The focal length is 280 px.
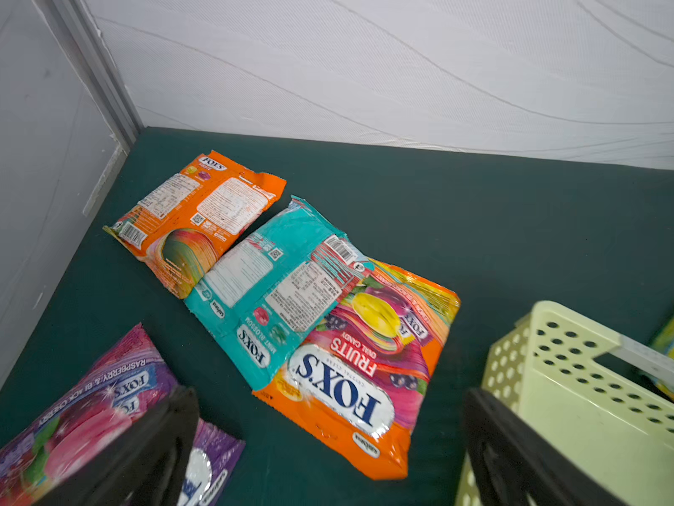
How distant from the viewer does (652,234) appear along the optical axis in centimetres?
39.2

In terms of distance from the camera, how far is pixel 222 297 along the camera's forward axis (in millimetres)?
271

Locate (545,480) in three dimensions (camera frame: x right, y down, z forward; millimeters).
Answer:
(45, 46, 64)

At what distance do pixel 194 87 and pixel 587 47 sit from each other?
0.484 metres

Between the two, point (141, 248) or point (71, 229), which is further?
point (71, 229)

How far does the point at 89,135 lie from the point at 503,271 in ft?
1.760

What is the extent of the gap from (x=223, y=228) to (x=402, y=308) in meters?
0.206

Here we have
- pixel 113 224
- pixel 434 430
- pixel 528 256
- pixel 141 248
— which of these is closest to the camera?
pixel 434 430

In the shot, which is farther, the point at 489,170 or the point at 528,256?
the point at 489,170

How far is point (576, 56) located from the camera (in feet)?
1.134

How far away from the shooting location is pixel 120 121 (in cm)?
38.4

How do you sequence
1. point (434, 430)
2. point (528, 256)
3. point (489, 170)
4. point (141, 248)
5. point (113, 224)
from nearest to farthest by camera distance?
point (434, 430)
point (141, 248)
point (113, 224)
point (528, 256)
point (489, 170)

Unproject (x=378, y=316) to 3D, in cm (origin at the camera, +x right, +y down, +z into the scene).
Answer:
(3.9, 5.6, 27.4)

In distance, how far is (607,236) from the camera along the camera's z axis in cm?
38.2

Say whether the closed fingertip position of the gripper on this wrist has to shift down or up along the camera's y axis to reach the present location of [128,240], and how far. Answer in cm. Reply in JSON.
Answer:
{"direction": "up", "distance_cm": 6.0}

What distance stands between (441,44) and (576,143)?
0.294m

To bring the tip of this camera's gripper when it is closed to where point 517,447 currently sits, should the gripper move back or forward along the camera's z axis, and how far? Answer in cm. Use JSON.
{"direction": "back", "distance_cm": 2.4}

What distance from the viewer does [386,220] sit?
14.29 inches

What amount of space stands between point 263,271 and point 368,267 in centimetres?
10.7

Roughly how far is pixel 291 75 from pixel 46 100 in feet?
0.881

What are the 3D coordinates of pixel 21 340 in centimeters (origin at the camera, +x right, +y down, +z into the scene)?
(-31.1, 8.1, 27.2)

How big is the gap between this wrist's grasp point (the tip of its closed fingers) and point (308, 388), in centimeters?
15.8

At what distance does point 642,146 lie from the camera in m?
0.464

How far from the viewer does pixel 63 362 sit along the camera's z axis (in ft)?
0.814

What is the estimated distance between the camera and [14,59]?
10.24 inches

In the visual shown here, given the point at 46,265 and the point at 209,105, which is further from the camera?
the point at 209,105

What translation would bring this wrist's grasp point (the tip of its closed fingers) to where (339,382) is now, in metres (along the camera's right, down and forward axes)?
(0.004, 0.053, 0.144)
